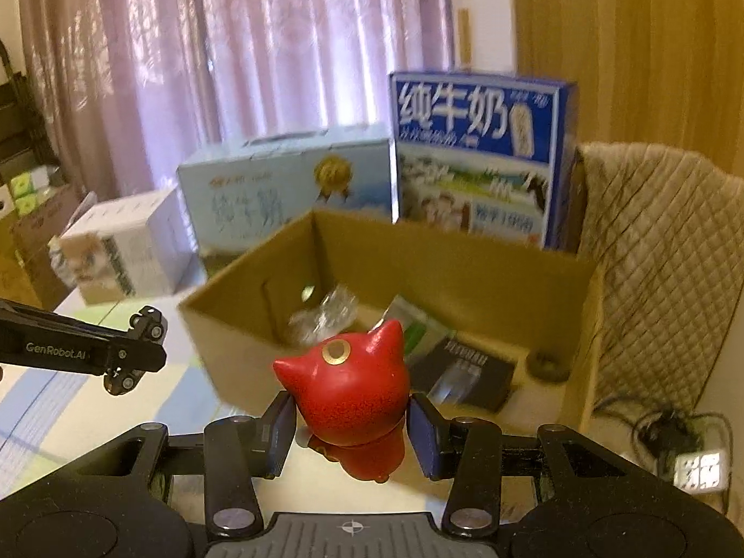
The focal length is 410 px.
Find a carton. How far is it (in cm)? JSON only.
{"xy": [510, 300], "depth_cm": 39.7}
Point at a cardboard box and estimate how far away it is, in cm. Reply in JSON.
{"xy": [243, 190], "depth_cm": 47.6}
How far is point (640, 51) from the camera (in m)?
0.380
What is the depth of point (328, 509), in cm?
30.4
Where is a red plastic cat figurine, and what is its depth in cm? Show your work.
Pixel: (348, 386)
Endpoints: (309, 428), (409, 388)
Size in the image = √((409 − 309)² + (428 − 388)²) = 108 px
Real size ≈ 3.6 cm
Distance from the camera = focal length × real size ÷ size in the image = 410 × 3.6 ÷ 108 = 13.7 cm
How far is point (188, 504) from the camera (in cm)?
30.7
